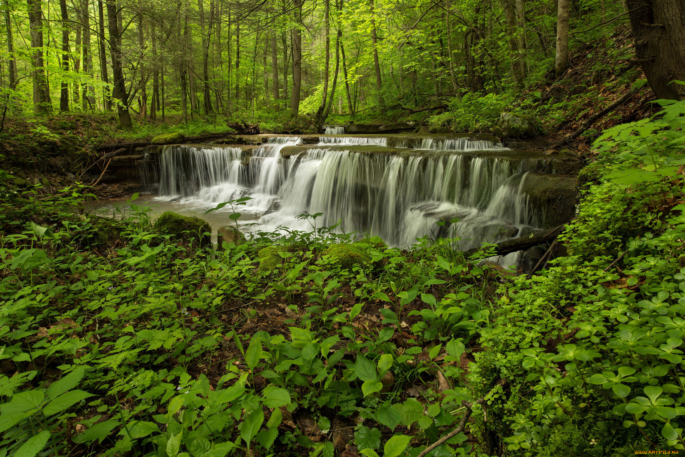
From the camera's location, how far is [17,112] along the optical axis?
320 inches

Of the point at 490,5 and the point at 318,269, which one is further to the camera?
the point at 490,5

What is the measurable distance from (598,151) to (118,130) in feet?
55.6

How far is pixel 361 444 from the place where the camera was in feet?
4.88

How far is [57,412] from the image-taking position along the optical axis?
1.45m

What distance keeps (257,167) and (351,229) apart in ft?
17.1

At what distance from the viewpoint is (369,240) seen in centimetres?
402

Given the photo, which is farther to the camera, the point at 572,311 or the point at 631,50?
the point at 631,50

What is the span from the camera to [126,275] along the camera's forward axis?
3.34 metres

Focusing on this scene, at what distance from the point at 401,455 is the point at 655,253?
1684 millimetres

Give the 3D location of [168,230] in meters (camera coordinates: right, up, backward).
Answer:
(-2.77, -0.03, -5.17)

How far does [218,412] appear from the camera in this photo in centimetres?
167

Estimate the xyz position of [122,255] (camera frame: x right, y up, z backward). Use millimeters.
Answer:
(-2851, -353, -4203)

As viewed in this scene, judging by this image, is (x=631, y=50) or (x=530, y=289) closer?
(x=530, y=289)

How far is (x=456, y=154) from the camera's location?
279 inches

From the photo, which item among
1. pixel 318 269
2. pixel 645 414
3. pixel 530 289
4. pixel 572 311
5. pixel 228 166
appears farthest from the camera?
pixel 228 166

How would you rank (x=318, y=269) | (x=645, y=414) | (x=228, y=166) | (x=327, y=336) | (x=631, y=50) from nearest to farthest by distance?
(x=645, y=414), (x=327, y=336), (x=318, y=269), (x=631, y=50), (x=228, y=166)

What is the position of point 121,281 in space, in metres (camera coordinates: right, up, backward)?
(-2.37, -0.57, -3.48)

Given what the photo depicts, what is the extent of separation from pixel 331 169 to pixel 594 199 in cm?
682

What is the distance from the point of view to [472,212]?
6324 mm

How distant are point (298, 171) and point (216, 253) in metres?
5.95

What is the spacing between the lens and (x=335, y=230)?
768 cm

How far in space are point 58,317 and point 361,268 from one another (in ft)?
9.14
